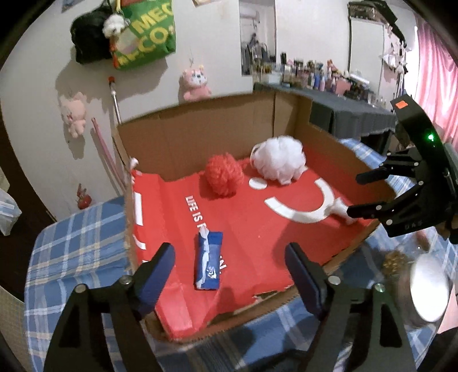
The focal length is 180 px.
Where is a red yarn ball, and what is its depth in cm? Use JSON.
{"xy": [225, 176], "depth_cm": 25.1}
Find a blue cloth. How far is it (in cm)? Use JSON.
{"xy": [82, 248], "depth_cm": 21.4}
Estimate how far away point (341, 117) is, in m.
0.635
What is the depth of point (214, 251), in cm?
20.2
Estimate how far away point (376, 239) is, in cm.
20.4
